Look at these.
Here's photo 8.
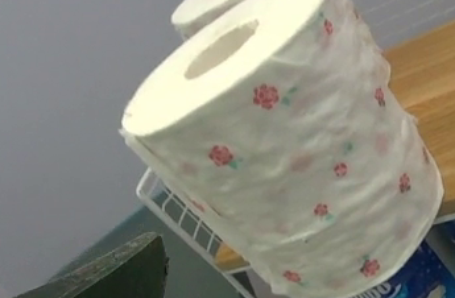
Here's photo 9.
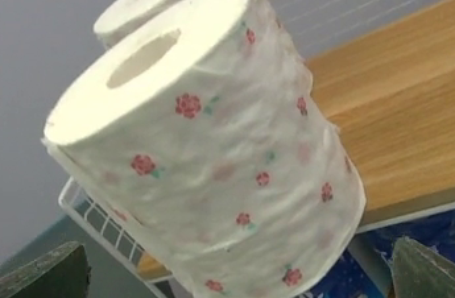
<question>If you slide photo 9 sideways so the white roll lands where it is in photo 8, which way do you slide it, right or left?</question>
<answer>right</answer>
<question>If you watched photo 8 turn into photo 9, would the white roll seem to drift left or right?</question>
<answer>left</answer>
